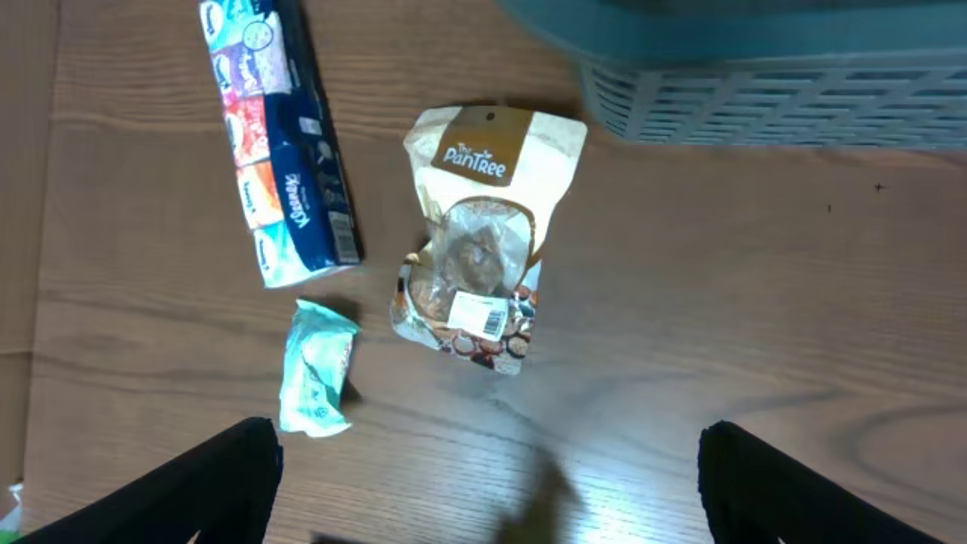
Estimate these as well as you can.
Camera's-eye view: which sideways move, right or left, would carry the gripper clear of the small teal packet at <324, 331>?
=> Right.
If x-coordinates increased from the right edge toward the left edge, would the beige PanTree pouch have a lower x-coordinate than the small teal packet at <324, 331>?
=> Yes.
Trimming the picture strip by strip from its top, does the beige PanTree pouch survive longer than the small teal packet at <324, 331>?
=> No.
